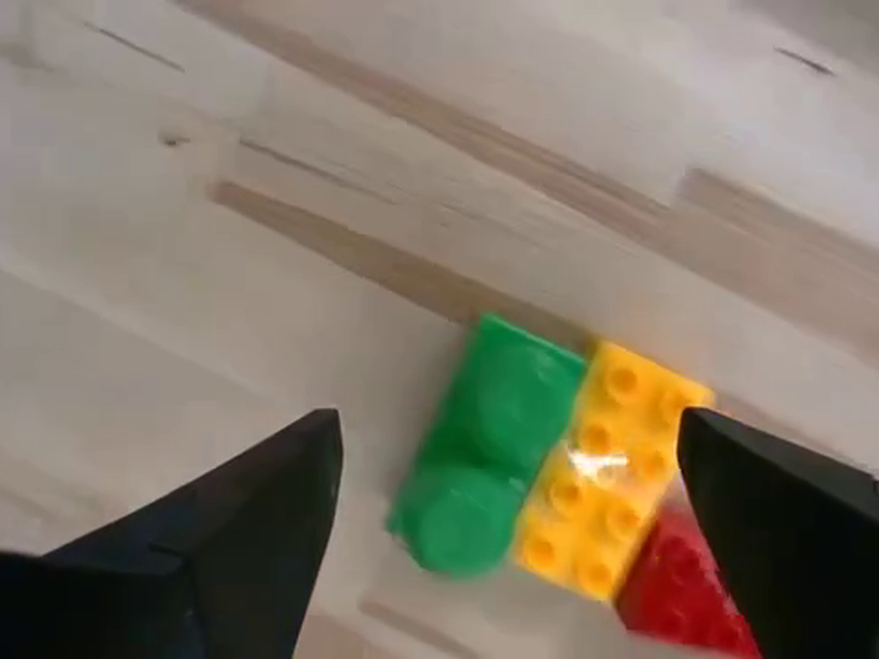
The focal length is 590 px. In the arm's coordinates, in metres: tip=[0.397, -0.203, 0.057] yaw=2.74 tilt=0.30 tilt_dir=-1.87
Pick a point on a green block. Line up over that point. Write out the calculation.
Green block: at (478, 465)
Spot straight below the gripper: (510, 404)
Error right in the picture ≈ -0.007 m
Error up in the picture ≈ -0.016 m
Picture right, in the arm's axes = (cos(yaw), sin(yaw)) = (cos(2.74), sin(2.74)) = (-0.920, 0.391)
Picture up, in the arm's axes = (-sin(yaw), cos(yaw)) = (-0.391, -0.920)
Move = error right × picture right + error up × picture up = -0.007 × (-0.920, 0.391) + (-0.016) × (-0.391, -0.920) = (0.013, 0.012) m
Goal = tip + move = (0.397, -0.203) + (0.013, 0.012) = (0.410, -0.191) m
Distance to move = √(0.013² + 0.012²) = 0.018 m
Lined up before the move (within 0.02 m)? 0.018 < 0.02, so yes
